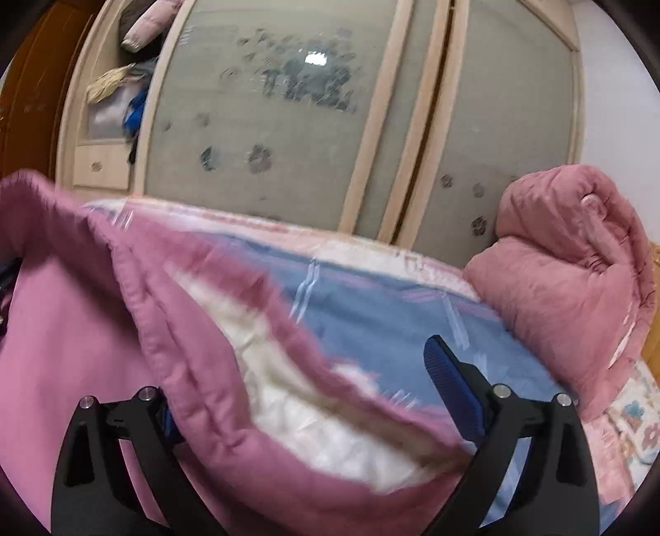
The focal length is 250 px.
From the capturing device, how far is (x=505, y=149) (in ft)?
2.362

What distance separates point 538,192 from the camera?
45.2cm

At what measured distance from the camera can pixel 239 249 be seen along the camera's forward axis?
50.4 cm

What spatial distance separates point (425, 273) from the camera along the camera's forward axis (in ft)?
2.218

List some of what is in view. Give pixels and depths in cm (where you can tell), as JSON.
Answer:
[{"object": "blue sheet", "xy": [371, 313], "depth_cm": 42.6}, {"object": "rolled pink quilt", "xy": [577, 267]}]

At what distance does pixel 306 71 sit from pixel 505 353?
916mm

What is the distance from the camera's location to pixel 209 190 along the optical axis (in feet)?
2.518

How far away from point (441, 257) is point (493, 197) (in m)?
0.331

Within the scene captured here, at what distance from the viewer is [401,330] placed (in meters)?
0.402

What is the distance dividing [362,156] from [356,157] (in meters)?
0.020

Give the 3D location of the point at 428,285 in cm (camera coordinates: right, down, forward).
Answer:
(25.4, 4.1, 59.4)

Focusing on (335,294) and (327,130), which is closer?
(335,294)

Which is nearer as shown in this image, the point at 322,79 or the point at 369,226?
the point at 322,79

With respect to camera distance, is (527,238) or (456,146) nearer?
(527,238)

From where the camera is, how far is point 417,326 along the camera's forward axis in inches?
16.64

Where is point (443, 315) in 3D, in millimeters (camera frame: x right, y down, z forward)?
(241, 96, 480)

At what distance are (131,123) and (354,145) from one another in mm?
844

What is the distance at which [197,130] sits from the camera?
67.1 cm
